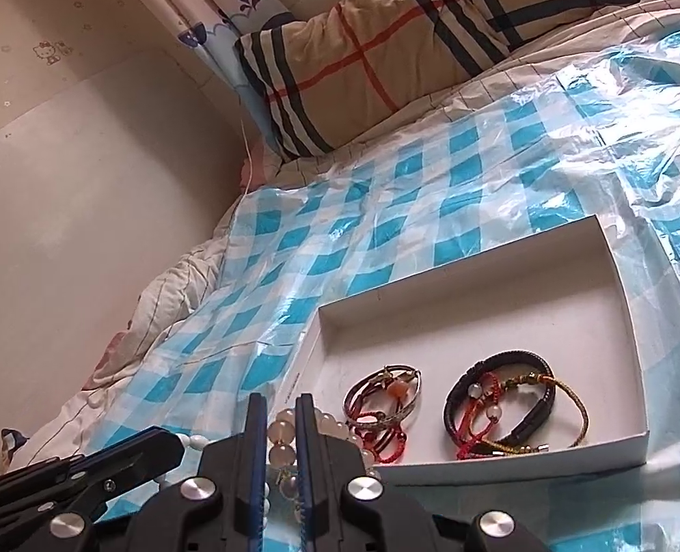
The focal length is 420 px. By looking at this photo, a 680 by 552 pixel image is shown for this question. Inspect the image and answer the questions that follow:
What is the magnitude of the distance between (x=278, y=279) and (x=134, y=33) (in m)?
1.174

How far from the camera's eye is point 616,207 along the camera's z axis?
30.8cm

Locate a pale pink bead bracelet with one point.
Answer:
(279, 453)

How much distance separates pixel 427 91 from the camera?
877mm

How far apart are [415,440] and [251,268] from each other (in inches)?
22.70

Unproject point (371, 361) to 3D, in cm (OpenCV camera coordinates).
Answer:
(2.9, 7.8, 37.8)

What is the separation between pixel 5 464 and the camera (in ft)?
1.758

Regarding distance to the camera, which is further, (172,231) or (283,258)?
(172,231)

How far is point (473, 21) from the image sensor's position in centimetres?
78.5

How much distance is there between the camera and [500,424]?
0.249m

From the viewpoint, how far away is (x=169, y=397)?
53.9cm

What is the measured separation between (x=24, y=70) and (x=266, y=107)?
2.383 feet

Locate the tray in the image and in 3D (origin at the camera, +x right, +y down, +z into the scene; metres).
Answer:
[622, 320], at (0.196, 0.026, 0.241)

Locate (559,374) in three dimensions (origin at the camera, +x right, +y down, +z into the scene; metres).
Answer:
(0.149, 0.062, 0.249)

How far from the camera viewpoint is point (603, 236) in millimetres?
264

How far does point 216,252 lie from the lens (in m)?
0.954

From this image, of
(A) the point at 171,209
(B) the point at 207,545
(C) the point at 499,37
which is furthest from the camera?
(A) the point at 171,209

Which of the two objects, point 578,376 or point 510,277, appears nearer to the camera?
point 578,376

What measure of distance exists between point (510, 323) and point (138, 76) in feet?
4.337
